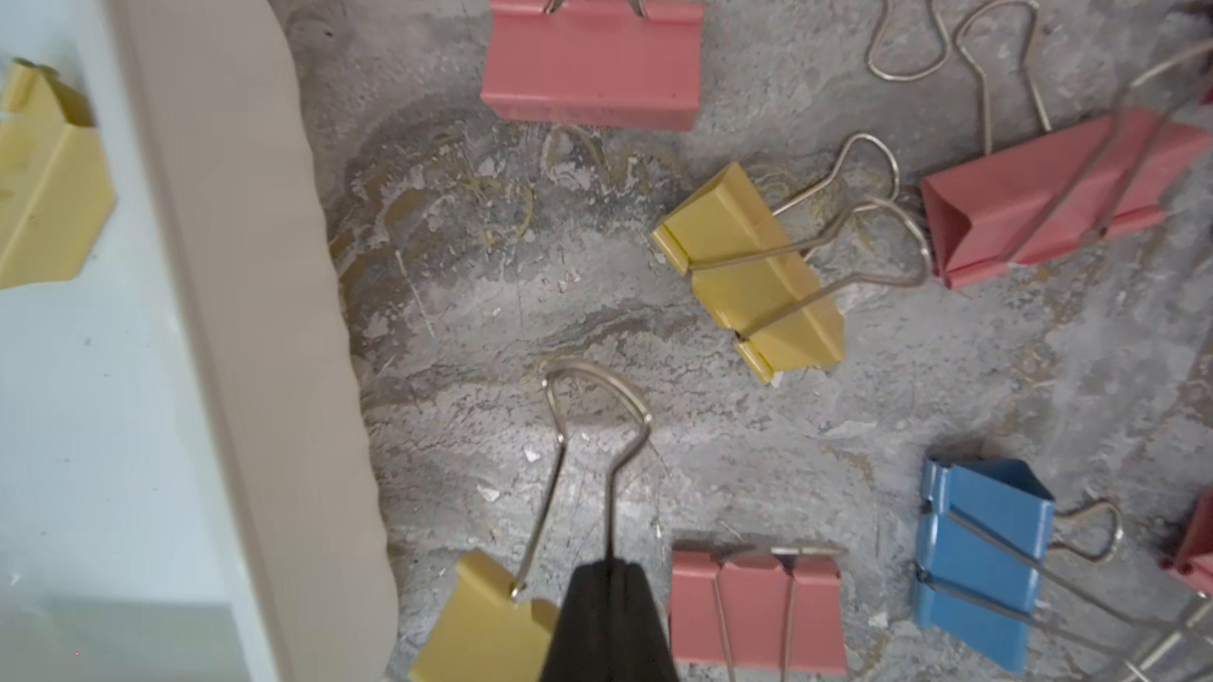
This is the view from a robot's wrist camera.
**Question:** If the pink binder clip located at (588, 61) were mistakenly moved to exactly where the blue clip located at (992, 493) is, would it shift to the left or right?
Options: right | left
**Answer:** right

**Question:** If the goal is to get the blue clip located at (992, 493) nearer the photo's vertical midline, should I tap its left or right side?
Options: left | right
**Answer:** right

